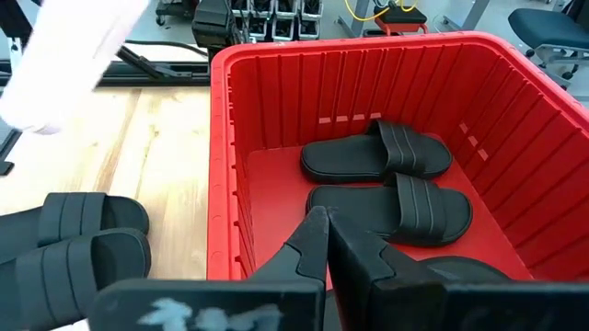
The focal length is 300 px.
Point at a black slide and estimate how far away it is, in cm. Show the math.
Location: (361, 157)
Opposite edges: (301, 154), (447, 148)
Size in pixels = sqrt((447 - 301)^2 + (154 - 148)^2) = 146 px
Actual size ≈ 26.4 cm
Distance = focal length * actual size / size in pixels = 300 * 26.4 / 146 = 54.2 cm
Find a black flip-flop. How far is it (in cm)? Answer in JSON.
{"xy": [53, 279], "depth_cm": 31.6}
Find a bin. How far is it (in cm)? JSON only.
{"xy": [453, 84], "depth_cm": 51.8}
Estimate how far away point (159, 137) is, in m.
0.567
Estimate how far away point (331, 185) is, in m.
0.485
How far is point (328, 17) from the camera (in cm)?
298.4
